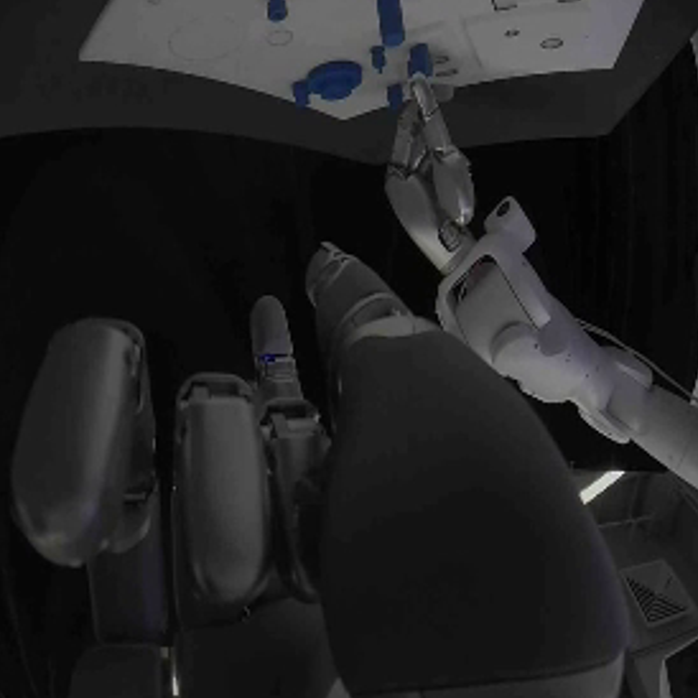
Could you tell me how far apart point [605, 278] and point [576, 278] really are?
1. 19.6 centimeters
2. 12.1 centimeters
2.
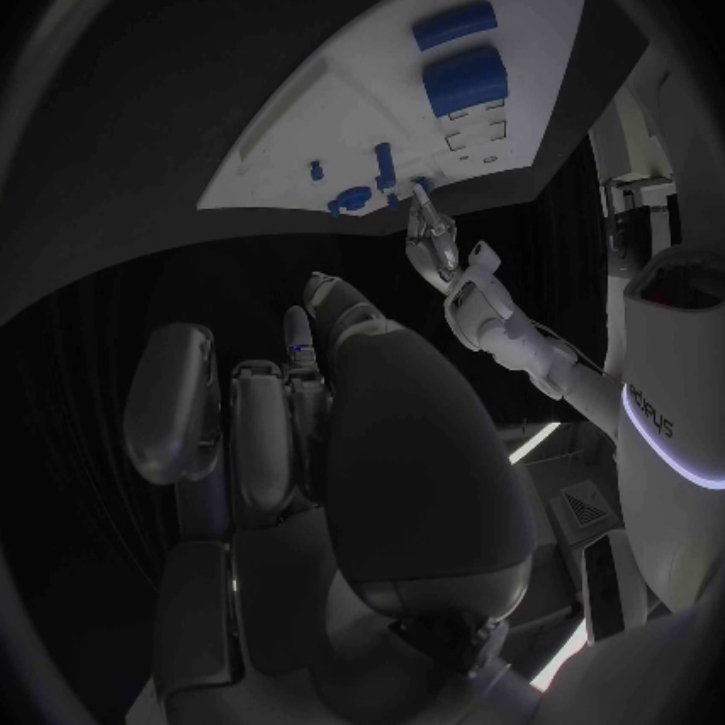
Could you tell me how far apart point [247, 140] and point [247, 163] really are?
1.8 centimeters
